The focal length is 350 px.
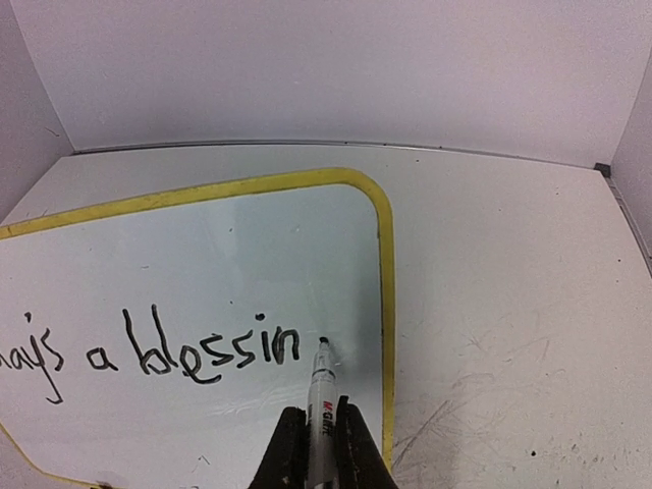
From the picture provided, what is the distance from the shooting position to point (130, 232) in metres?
0.131

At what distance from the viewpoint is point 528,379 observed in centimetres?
25.1

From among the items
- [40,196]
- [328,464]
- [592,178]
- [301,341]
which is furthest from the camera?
[40,196]

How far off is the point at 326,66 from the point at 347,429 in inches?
19.90

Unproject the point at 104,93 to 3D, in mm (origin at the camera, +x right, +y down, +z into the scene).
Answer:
(-445, -315, 591)

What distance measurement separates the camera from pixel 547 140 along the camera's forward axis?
460 millimetres

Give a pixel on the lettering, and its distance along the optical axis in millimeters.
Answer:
[204, 351], 150 millimeters

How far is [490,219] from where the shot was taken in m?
0.383

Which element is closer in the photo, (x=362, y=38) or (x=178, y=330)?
(x=178, y=330)

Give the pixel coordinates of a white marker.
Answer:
(322,402)

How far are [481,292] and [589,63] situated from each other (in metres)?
0.376

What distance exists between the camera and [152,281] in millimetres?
138

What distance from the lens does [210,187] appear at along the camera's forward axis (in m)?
0.128

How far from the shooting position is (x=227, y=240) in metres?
0.135

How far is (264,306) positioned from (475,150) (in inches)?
19.58

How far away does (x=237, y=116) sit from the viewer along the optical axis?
0.580 meters

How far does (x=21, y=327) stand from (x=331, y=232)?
0.579 feet

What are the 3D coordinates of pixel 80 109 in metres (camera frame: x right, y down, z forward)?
(-0.543, -0.310, 0.636)

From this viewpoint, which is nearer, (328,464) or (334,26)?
(328,464)
